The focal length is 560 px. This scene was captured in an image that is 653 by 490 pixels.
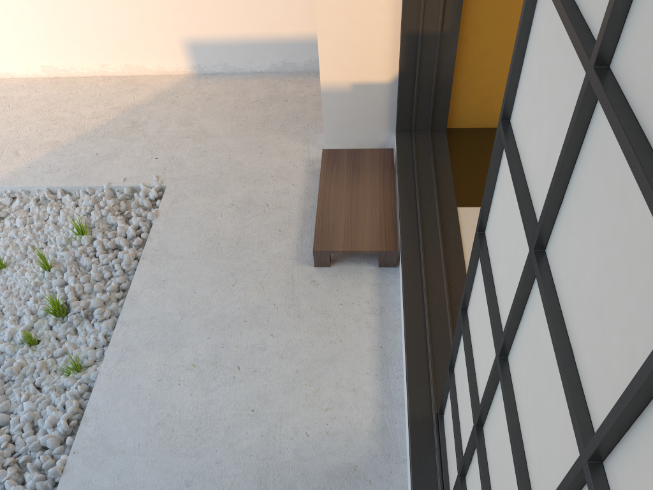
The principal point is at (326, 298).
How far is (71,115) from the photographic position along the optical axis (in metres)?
3.29

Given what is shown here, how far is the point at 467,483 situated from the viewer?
1.34 m

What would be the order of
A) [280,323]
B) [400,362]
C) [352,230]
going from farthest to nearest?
[352,230] > [280,323] > [400,362]

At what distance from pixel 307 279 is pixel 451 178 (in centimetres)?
80

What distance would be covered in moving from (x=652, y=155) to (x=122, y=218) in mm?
2550

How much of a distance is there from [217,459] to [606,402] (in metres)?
1.53

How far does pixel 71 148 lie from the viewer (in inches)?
121

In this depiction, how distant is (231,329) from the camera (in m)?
2.22

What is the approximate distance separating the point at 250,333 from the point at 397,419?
0.67 m

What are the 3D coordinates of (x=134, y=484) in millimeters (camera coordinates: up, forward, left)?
(-608, 1838, 628)

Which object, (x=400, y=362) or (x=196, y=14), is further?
(x=196, y=14)

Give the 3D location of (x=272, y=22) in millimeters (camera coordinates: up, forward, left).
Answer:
(1589, 3248, 311)

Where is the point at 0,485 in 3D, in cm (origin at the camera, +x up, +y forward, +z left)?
(-63, 189, 109)

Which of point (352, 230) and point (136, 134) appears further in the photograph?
point (136, 134)

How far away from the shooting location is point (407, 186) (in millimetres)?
2508

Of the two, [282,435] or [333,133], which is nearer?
[282,435]

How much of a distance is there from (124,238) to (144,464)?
114 centimetres

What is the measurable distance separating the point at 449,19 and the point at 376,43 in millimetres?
322

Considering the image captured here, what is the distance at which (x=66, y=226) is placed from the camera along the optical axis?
2521mm

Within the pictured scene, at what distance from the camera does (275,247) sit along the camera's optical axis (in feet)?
8.21

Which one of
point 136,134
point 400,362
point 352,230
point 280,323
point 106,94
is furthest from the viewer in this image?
point 106,94

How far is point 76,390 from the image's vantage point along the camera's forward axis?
2087mm

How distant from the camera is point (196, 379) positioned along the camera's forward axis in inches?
82.0
